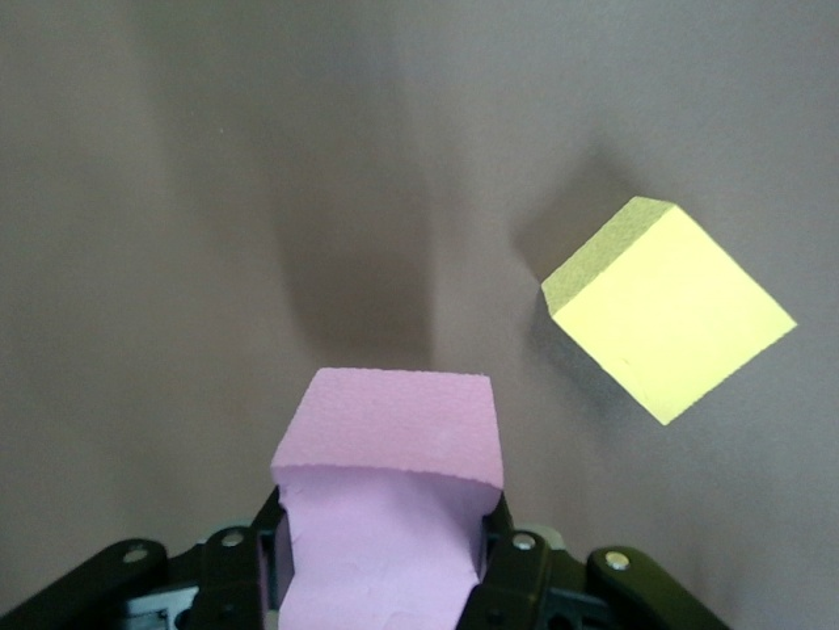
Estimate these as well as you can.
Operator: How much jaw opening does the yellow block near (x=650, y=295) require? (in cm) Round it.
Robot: Looks like 8 centimetres.
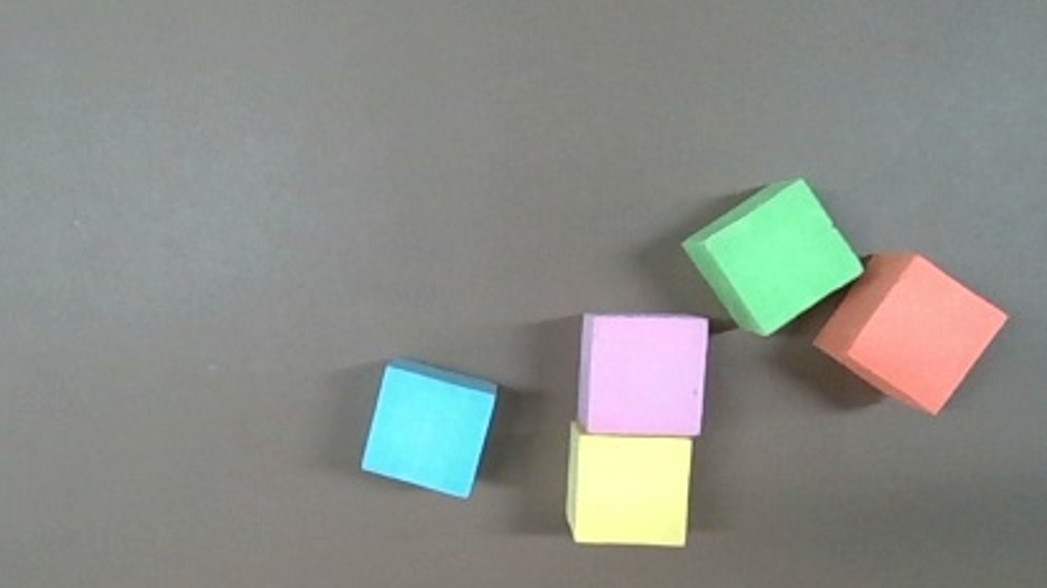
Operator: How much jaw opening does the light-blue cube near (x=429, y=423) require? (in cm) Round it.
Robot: Looks like 6 centimetres.
